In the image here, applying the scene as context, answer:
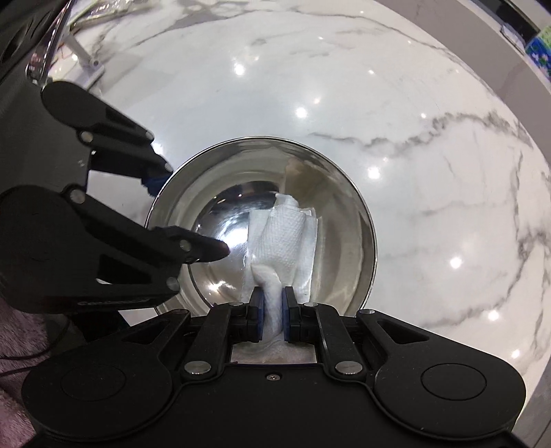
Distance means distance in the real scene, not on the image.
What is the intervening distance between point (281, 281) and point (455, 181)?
0.281m

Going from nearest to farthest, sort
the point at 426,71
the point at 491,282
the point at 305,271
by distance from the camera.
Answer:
the point at 305,271 → the point at 491,282 → the point at 426,71

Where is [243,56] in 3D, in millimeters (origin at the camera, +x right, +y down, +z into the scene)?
(-43, -248, 303)

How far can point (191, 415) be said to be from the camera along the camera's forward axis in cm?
4.0

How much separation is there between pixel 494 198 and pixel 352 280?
0.292m

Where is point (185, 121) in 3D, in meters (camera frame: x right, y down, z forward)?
(-0.107, -0.134, 0.281)

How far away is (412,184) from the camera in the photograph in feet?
0.879

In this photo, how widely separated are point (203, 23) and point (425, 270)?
0.501 meters

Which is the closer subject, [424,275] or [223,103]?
[424,275]

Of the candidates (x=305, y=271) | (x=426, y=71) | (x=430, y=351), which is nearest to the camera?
(x=430, y=351)

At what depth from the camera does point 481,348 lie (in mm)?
229

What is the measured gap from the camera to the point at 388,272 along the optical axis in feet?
0.817

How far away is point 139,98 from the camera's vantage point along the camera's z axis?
29.1 cm

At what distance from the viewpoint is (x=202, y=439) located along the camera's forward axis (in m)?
0.034

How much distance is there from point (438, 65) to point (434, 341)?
47.9 centimetres

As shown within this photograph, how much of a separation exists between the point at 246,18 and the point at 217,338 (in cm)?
46.8

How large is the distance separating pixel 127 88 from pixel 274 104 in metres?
0.226

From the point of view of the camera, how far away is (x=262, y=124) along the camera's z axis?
0.917 feet

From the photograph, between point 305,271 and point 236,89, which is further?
point 236,89

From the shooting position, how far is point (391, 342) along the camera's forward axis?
2.53 inches

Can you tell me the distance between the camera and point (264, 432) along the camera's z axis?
37mm

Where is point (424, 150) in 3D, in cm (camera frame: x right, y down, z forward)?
(19.2, -10.4, 27.7)

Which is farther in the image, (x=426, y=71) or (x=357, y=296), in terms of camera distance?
(x=426, y=71)
